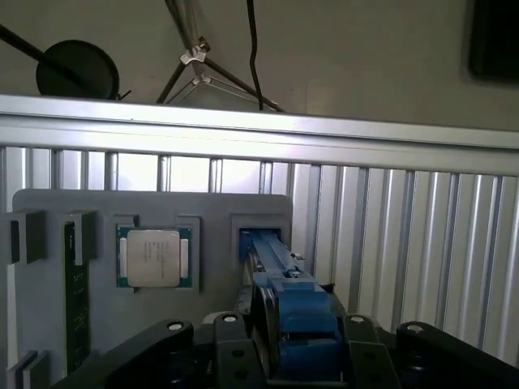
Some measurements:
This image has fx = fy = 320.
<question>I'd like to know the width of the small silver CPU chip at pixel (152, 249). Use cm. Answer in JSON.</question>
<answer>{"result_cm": 3.7}</answer>
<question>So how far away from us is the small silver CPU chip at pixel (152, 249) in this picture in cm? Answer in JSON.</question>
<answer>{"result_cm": 23.3}</answer>
